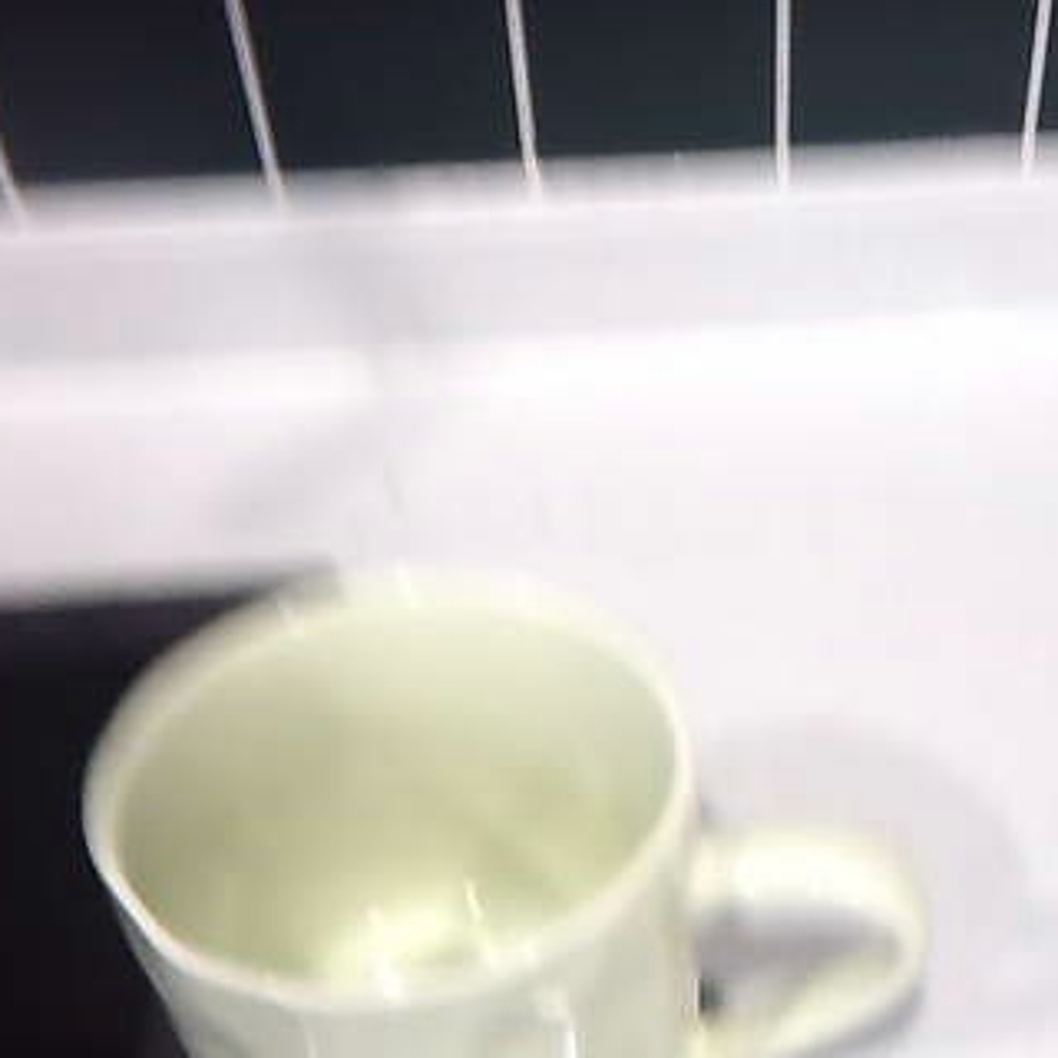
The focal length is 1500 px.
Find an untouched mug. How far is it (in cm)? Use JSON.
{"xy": [411, 871], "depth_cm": 29.8}
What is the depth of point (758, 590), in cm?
39.9
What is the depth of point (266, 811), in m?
0.26
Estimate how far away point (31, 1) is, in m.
0.42
